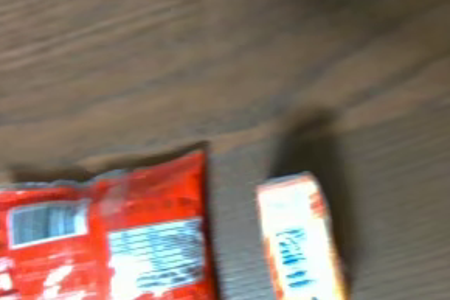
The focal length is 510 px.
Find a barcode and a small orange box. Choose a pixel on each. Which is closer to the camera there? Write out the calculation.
Barcode: at (47, 221), depth ≈ 24.3 cm
Small orange box: at (298, 244), depth ≈ 20.7 cm
Comparison: 20.7 < 24.3
Closer: small orange box
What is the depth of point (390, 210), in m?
0.253
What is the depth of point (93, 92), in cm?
26.7
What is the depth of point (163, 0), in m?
0.262
